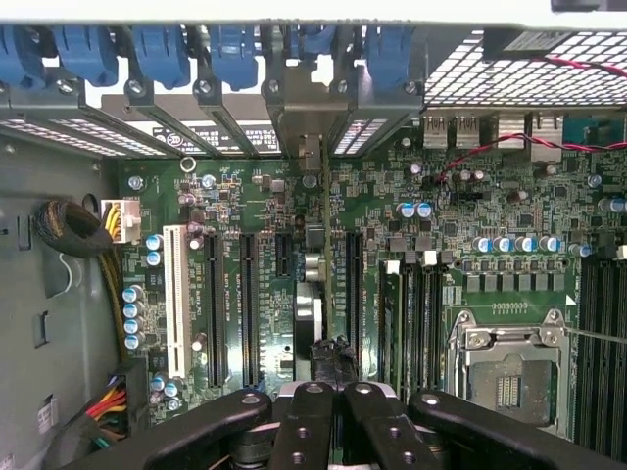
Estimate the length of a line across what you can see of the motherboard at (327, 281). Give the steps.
Physical span ~ 27.4 cm
Endpoints: (124, 274), (581, 290)
Apparent span = sqrt((581 - 124)**2 + (290 - 274)**2) = 457 px
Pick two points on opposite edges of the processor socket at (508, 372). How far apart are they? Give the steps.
Physical span ~ 7.7 cm
Endpoints: (447, 372), (568, 372)
Apparent span = 568 - 447 = 121 px
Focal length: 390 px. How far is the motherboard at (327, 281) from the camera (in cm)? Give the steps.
Depth = focal length * physical span / apparent span = 390 * 27.4 / 457 = 23.4 cm
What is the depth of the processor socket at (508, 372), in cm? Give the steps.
Depth = focal length * physical span / apparent span = 390 * 7.7 / 121 = 24.8 cm
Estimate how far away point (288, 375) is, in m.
0.231
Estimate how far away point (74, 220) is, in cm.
17.3
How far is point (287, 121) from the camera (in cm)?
13.6
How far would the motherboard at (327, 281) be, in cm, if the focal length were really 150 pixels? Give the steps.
Depth = focal length * physical span / apparent span = 150 * 27.4 / 457 = 9.0 cm
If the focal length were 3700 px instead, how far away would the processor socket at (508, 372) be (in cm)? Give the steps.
Depth = focal length * physical span / apparent span = 3700 * 7.7 / 121 = 235.5 cm
